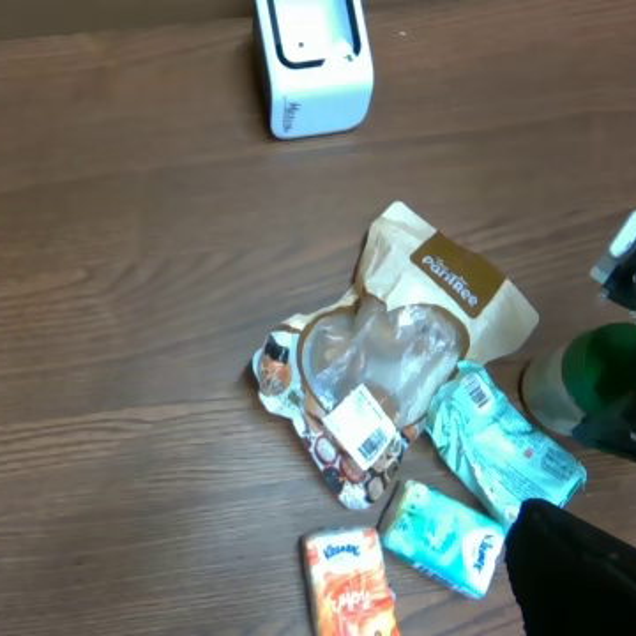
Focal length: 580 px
The side-to-side move that centers the gripper on the green-lidded jar is 24.6 cm right.
The z-distance from the camera to the green-lidded jar is 37.5 cm.
